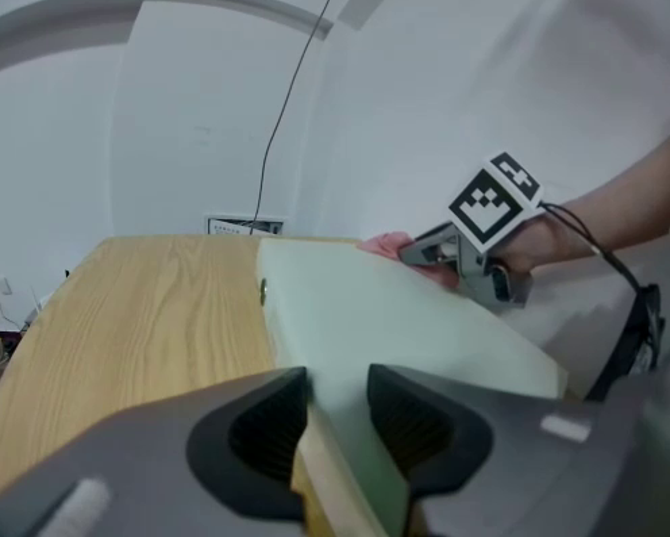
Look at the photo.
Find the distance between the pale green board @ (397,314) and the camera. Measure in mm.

151mm.

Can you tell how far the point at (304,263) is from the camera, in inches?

7.5in.

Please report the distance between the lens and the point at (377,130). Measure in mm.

494mm.

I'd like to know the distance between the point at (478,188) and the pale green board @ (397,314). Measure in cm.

13.3cm.

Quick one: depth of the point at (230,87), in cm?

47.1cm.

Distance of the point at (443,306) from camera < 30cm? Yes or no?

Yes.

